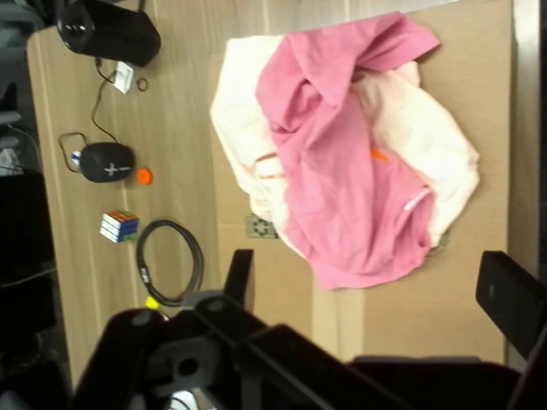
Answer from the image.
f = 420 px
Q: How far does the camera sit from pixel 15,150 in m? Use a full sentence.
A: The depth of pixel 15,150 is 2.648 m.
Q: Which is further into the scene, the black speaker @ 106,162 or the crumpled pink shirt @ 338,199? Use a full sentence.
A: Between the crumpled pink shirt @ 338,199 and the black speaker @ 106,162, the one that lies farther from the camera is the black speaker.
Q: What's the z-distance of the brown cardboard box @ 424,324 from the camera in m? Use a full sentence.
A: Looking through the camera, the brown cardboard box @ 424,324 is about 0.449 m away.
Q: Depth of pixel 121,100 minus depth of pixel 280,232 in m? Use a full sentence.
A: Relative to the camera, pixel 121,100 is deeper than pixel 280,232 by 0.559 m.
Q: depth check: pixel 450,35 beyond pixel 337,364?
A: yes
Q: Which sits in front relative to the camera, pixel 144,103 or the pale peach shirt @ 427,127? Use a full sentence.
A: Comparing pixel 144,103 with the pale peach shirt @ 427,127, the nearer to the camera is the pale peach shirt @ 427,127.
Q: In this picture, how far from the camera is pixel 428,192 in m? Use a full sentence.
A: Measured from the camera, pixel 428,192 is 0.401 m away.
